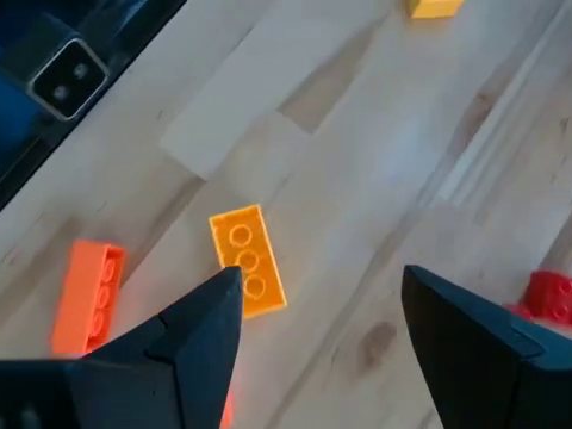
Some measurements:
Operator: Does moving the orange-yellow block at pixel <238, 228> a short way to the left in the image take it farther from the red block at pixel <561, 299>?
Robot: yes
Operator: Sorting the red block at pixel <561, 299> and the orange-yellow block at pixel <238, 228> by pixel x in ascending order, which comes first, the orange-yellow block at pixel <238, 228> or the red block at pixel <561, 299>?
Robot: the orange-yellow block
Operator: Cropping away the half of the image with the orange block at pixel <95, 267>, which half would be kept, right or left?
Robot: right
Operator: If one sentence says the orange block at pixel <95, 267> is not left of centre and another says the orange block at pixel <95, 267> is not right of centre, which sentence is wrong, the second or the first?
Robot: the first
